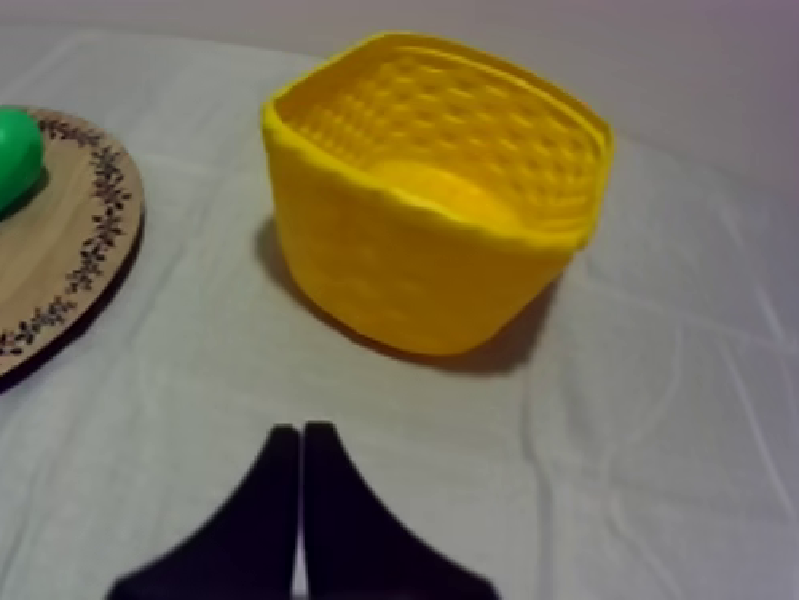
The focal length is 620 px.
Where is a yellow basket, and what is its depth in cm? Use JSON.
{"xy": [439, 157], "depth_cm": 47.1}
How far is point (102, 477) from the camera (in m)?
0.266
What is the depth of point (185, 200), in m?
0.414
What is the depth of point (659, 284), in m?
0.434
